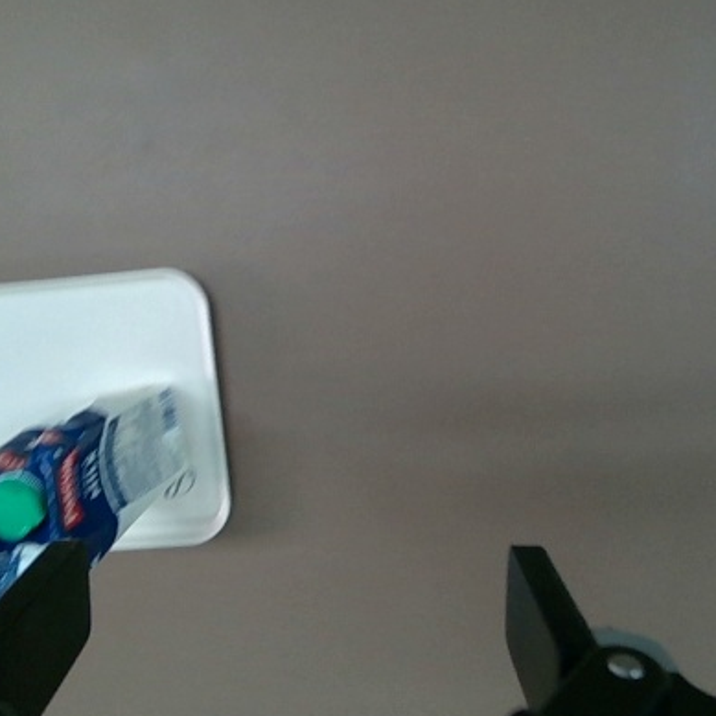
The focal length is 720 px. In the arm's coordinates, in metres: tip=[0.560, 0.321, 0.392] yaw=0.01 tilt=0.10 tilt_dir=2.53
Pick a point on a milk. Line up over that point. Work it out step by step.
Milk: at (74, 488)
Where the gripper would land: (374, 350)
Gap right in the image ≈ -0.168 m
Gap up in the image ≈ -0.058 m
Image right, in the arm's axes = (cos(yaw), sin(yaw)) = (cos(0.01), sin(0.01)) = (1.000, 0.010)
Image up, in the arm's axes = (-sin(yaw), cos(yaw)) = (-0.010, 1.000)
Move = gap right × image right + gap up × image up = -0.168 × (1.000, 0.010) + (-0.058) × (-0.010, 1.000) = (-0.167, -0.060) m
New position = tip + move = (0.560, 0.321) + (-0.167, -0.060) = (0.393, 0.261) m
Distance to move = √((-0.167)² + (-0.060)²) = 0.177 m
Lined up already (within 0.02 m)? 0.177 ≥ 0.02, so no
